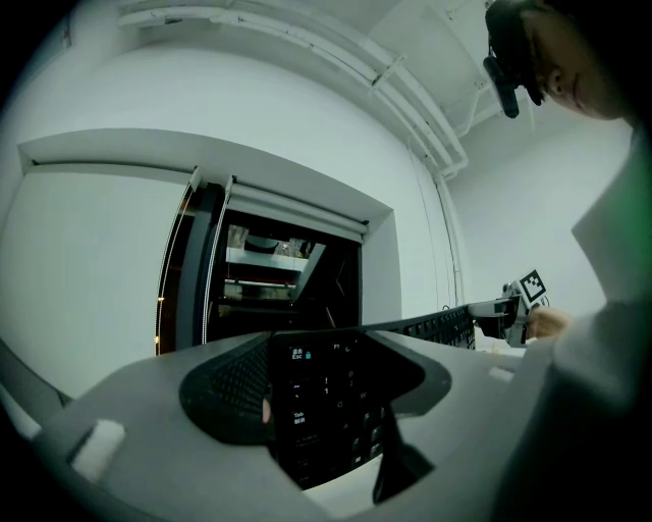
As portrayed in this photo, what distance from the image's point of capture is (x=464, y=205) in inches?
55.13

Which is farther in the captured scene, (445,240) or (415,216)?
(445,240)

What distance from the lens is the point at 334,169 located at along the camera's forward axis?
0.569 meters

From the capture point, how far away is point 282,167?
0.489 metres

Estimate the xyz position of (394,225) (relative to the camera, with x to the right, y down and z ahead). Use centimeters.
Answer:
(34.4, -16.1, 71.7)

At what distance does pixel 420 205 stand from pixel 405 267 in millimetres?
629

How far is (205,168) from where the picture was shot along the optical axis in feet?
1.436

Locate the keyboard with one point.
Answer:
[433, 328]

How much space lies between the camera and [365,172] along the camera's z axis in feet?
2.249

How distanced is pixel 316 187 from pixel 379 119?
1.269 m

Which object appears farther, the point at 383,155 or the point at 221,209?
the point at 383,155

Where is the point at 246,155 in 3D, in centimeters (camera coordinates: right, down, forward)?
(-26.4, -34.2, 42.2)

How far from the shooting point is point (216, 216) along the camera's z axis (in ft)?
1.726

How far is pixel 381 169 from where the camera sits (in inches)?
31.38

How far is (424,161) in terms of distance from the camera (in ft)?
4.839

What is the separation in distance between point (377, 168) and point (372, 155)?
4.14 inches

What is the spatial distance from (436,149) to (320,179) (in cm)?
159.2

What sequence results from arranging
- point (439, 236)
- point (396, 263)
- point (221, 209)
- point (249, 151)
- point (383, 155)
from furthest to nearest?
point (439, 236) > point (383, 155) > point (396, 263) > point (221, 209) > point (249, 151)
